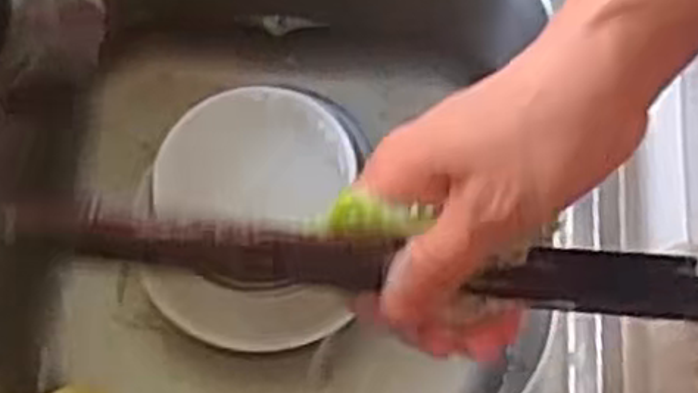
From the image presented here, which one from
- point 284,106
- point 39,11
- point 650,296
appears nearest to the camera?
point 39,11

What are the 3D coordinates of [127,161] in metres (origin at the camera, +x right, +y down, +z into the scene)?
(-0.140, -0.022, 0.686)

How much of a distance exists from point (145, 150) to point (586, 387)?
0.324 m

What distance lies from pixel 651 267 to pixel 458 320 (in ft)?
0.249

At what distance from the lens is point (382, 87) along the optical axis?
69.9cm

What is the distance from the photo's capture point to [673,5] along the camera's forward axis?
0.347 metres

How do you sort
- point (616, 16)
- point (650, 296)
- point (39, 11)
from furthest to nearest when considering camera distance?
point (650, 296) > point (616, 16) > point (39, 11)

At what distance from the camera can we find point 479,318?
0.391m

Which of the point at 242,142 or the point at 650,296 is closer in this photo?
the point at 650,296

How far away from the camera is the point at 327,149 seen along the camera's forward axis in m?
0.607

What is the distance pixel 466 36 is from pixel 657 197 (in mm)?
214

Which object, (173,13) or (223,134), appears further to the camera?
(173,13)

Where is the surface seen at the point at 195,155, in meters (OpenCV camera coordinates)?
(-0.086, -0.023, 0.608)

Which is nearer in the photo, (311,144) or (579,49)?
(579,49)

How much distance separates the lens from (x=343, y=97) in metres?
0.693

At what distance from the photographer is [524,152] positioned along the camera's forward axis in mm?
349

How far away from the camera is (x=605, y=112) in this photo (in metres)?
0.353

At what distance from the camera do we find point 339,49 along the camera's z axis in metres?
0.715

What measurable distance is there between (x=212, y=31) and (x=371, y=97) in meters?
0.110

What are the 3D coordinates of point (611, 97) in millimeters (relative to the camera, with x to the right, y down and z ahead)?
(84, -31, 352)

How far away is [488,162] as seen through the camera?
1.152 feet

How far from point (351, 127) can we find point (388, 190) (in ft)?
0.779

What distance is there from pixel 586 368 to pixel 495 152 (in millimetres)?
175
